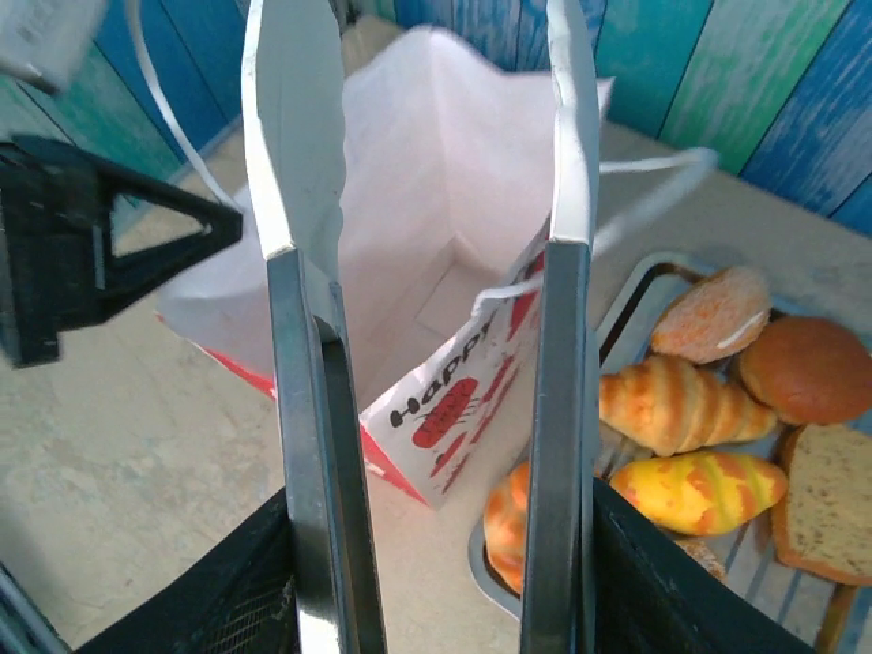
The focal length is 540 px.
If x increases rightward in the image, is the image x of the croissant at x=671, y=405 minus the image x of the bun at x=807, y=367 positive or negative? negative
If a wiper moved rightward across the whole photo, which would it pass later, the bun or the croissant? the bun
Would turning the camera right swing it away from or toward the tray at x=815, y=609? toward
